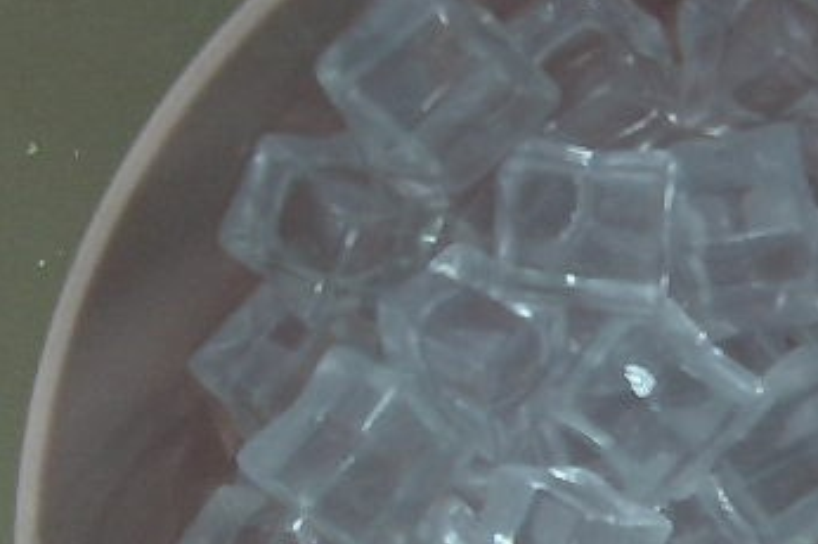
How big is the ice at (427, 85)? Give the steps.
Real size ≈ 2.7 cm
Edges: (360, 17), (500, 158)
Size in pixels = sqrt((500 - 360)^2 + (158 - 17)^2) = 199 px
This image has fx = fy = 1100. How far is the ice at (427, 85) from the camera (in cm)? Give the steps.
Depth = focal length * real size / size in pixels = 1100 * 2.7 / 199 = 14.9 cm
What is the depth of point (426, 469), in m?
0.163
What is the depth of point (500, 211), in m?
0.158
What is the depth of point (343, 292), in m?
0.162
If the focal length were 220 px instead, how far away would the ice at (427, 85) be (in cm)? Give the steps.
Depth = focal length * real size / size in pixels = 220 * 2.7 / 199 = 3.0 cm
